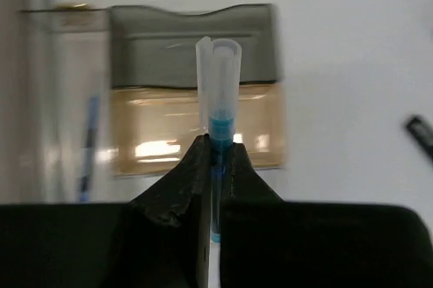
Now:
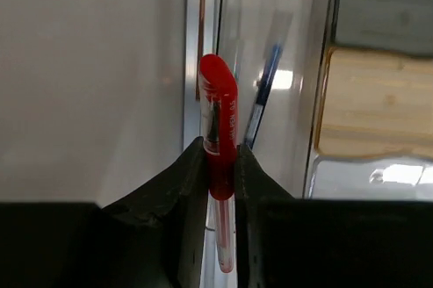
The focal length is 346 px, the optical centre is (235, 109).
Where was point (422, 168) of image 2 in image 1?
hidden
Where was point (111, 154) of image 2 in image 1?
out of view
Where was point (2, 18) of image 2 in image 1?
out of view
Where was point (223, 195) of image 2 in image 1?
moved
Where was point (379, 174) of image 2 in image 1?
hidden
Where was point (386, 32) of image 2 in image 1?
[181, 74]
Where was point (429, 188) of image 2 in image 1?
hidden
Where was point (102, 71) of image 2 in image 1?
out of view
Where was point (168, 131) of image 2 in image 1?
[12, 184]
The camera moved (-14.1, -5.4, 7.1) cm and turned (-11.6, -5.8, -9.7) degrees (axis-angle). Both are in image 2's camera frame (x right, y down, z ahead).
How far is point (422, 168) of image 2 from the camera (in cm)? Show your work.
Same point in image 1: hidden, so can't triangulate
Depth ≈ 32.4 cm
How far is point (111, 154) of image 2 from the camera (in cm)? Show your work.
Same point in image 1: out of view, so can't triangulate
Depth ≈ 32.3 cm
